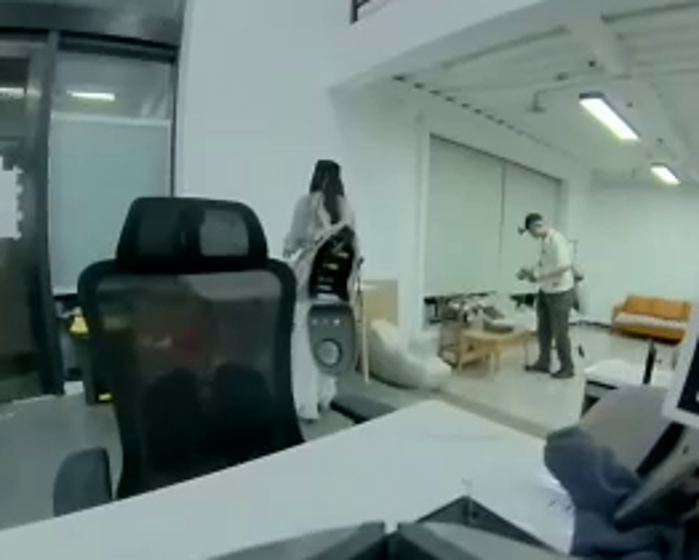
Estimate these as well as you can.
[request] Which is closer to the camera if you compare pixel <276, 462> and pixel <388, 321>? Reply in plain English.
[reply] Of pixel <276, 462> and pixel <388, 321>, the camera is closer to pixel <276, 462>.
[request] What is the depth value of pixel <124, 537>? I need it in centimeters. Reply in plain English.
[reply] The distance between the lens and pixel <124, 537> is 33 cm.
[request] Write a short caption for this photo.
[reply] Two people stand in a bright, white-walled office space beyond a desk.
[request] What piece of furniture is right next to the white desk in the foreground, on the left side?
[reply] A black mesh office chair
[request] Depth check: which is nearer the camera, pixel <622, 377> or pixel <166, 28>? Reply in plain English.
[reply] Looking at pixel <622, 377> and pixel <166, 28>, the camera sits closer to pixel <622, 377>.
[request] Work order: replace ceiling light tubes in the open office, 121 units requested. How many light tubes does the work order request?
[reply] The work order requests 121 units.
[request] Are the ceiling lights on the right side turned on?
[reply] Yes, they are lit
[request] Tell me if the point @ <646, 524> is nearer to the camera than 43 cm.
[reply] yes
